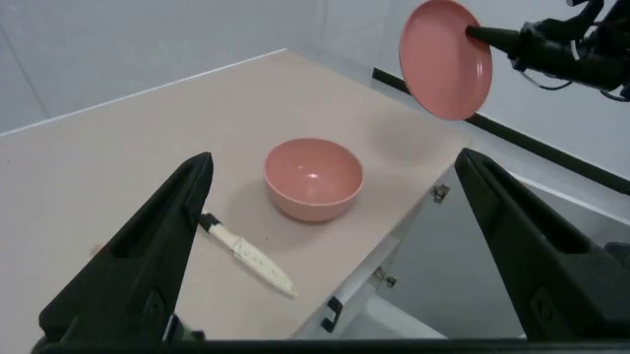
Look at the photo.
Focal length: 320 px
Relative to the camera, the plate @ (445, 59) sits at a depth of 50.0 cm.
From the camera, point (120, 94) is more distant than the bowl @ (313, 179) by 14.7 cm.
From the lens, point (608, 316) is about 6.2 cm away.
The distance from the camera to point (102, 231) is 43.7 cm.
A straight line from the bowl @ (313, 179) to the plate @ (445, 59) would be 28.2 cm long.
Seen from the camera, point (94, 125) lies at a depth of 61.6 cm.
